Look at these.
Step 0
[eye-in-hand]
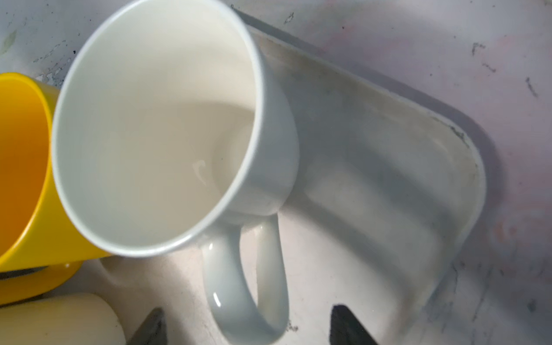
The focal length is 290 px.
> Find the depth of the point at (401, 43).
177 mm
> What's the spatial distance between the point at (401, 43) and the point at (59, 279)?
251 mm
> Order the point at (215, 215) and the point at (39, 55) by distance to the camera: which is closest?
The point at (215, 215)
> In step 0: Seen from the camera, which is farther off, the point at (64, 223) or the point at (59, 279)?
The point at (59, 279)
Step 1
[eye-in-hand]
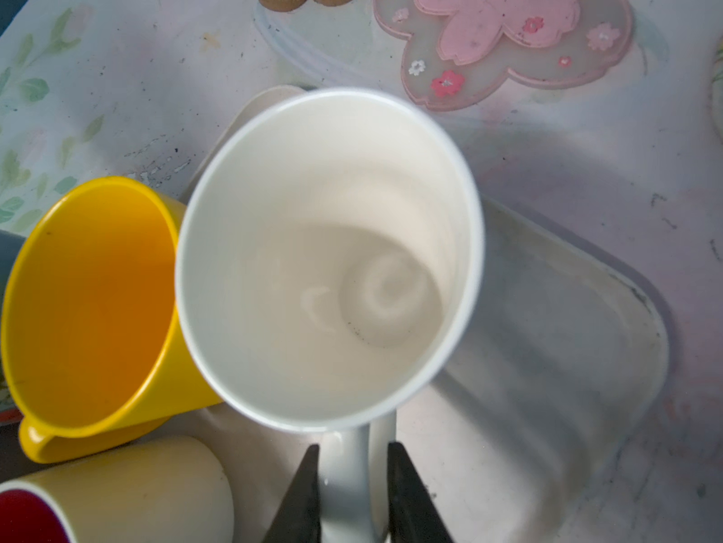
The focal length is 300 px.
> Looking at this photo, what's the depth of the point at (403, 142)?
85 mm
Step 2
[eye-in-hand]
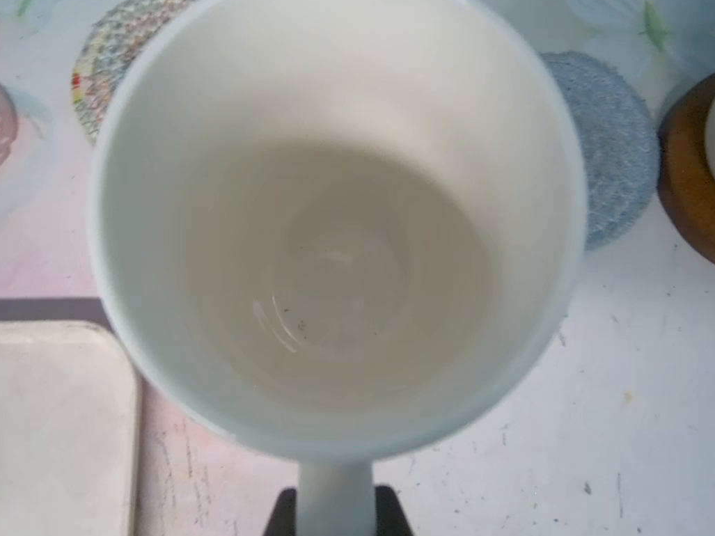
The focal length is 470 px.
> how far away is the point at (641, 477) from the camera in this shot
238 mm
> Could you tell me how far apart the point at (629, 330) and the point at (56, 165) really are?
317 mm
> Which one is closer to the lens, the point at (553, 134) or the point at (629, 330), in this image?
The point at (553, 134)
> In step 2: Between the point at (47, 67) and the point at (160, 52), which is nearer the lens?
The point at (160, 52)
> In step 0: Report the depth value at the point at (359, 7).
187 mm
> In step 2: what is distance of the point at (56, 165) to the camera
253 mm
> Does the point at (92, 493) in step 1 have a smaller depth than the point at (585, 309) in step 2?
Yes
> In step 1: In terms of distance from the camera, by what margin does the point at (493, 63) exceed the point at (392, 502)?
117 mm
